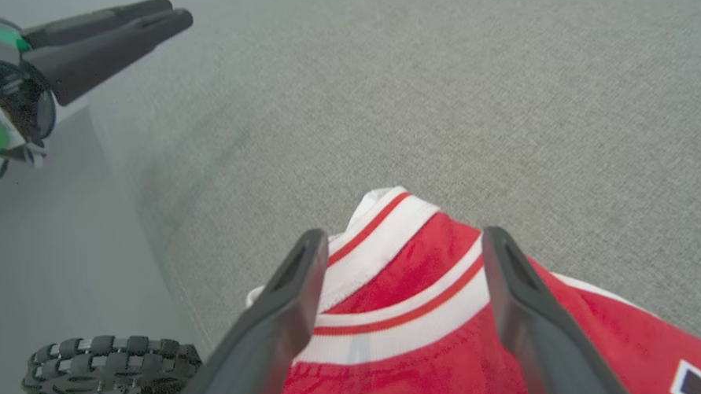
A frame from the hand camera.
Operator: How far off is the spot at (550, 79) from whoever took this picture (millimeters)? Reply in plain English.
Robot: 232 mm.
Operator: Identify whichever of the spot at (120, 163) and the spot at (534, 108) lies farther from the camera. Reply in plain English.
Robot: The spot at (120, 163), I'd say.
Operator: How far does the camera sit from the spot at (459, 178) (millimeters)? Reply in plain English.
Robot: The depth is 211 mm.
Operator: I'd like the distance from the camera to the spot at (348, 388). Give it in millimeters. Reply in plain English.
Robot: About 153 mm.
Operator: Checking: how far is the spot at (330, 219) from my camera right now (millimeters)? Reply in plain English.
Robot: The camera is 218 mm from the spot at (330, 219).
